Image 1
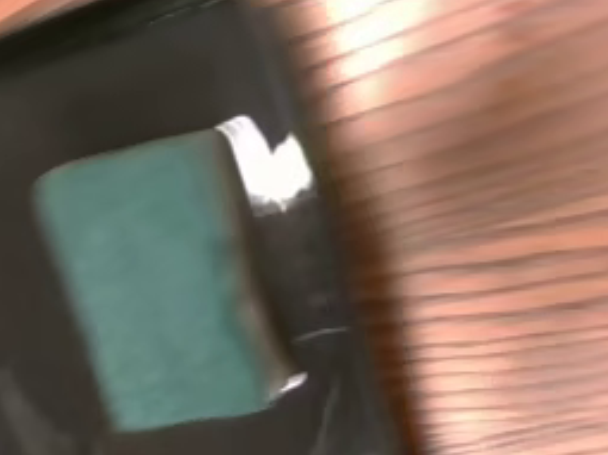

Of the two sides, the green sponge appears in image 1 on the left.
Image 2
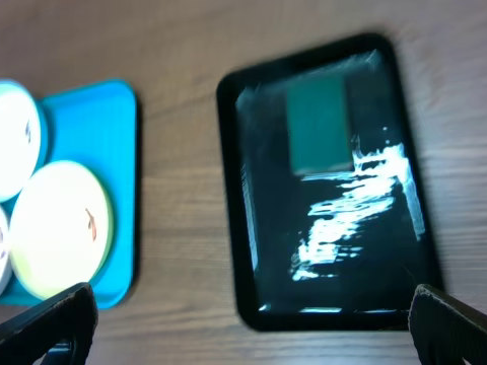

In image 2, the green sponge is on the right.
